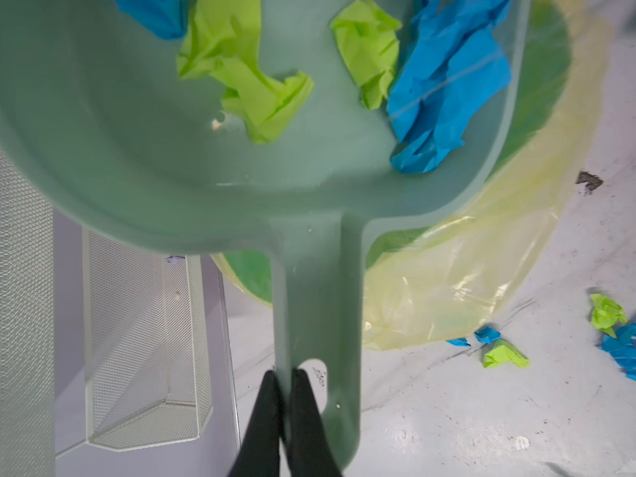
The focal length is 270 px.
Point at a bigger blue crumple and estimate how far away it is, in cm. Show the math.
Pixel: (456, 70)
Edge pixels: (393, 86), (505, 86)
Size in pixels = 505 - 393 = 112 px
True size ≈ 3.6 cm
Depth = focal length × true size / size in pixels = 270 × 3.6 / 112 = 8.7 cm
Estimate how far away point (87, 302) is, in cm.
34.1
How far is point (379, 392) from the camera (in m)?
0.376
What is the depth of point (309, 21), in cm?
9.6
